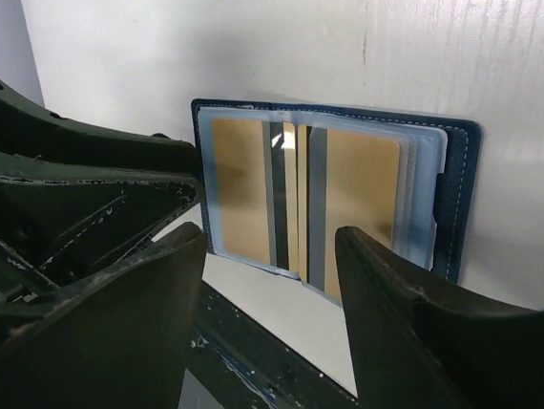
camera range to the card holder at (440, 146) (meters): 0.134
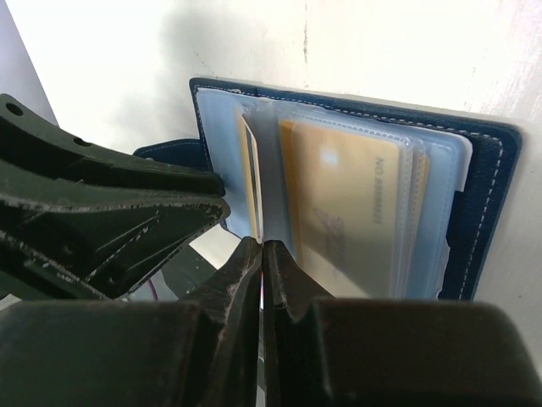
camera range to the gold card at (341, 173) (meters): 0.126
